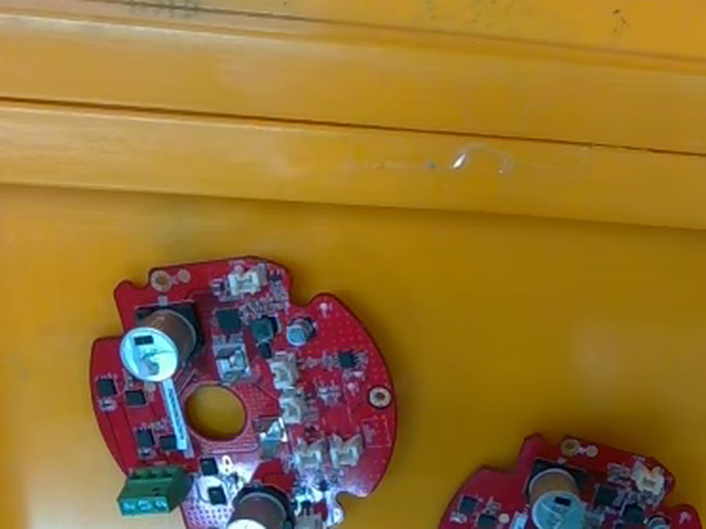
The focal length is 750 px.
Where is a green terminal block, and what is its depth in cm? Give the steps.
Location: (166, 488)
Opposite edges: (121, 493), (191, 486)
Span in pixels = √((191 − 121)² + (493 − 486)²) = 70 px
Actual span ≈ 2.0 cm
Depth = focal length × actual span ÷ span in pixels = 750 × 2.0 ÷ 70 = 21.4 cm
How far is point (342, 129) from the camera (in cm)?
14.2
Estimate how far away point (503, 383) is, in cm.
23.8
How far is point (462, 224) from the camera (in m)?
0.218
